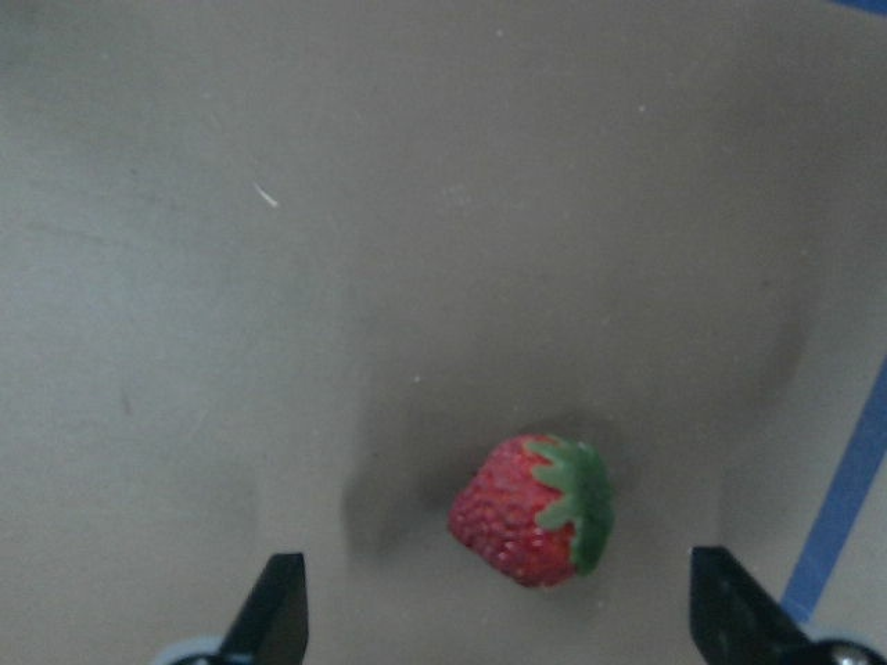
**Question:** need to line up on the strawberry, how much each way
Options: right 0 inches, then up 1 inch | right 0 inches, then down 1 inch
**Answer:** right 0 inches, then up 1 inch

